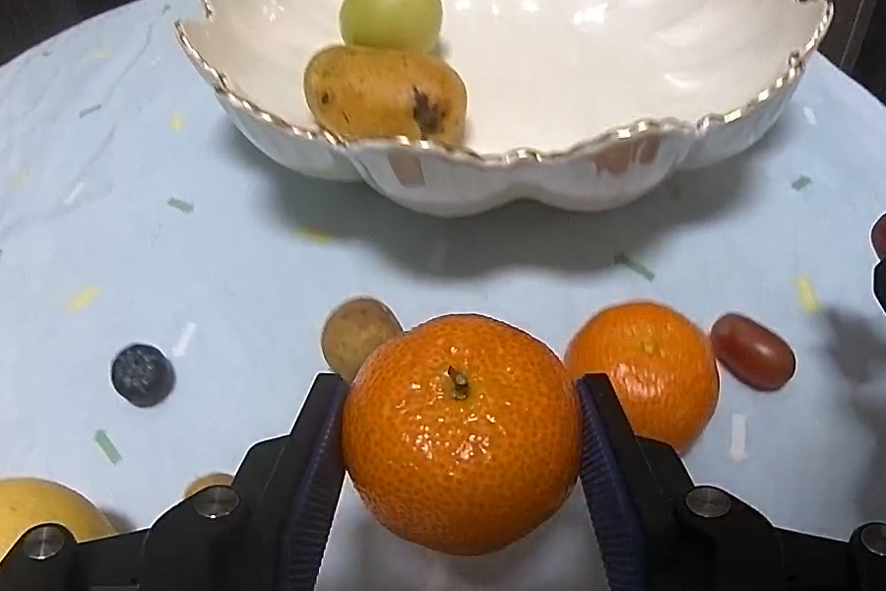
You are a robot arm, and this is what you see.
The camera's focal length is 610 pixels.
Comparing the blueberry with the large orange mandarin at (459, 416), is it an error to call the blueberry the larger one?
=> yes
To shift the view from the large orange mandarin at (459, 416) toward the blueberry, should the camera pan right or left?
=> left
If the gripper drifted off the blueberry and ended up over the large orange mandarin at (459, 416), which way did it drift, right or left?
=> right
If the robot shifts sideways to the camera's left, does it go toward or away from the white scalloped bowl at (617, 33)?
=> away from
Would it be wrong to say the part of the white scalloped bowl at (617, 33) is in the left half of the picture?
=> yes
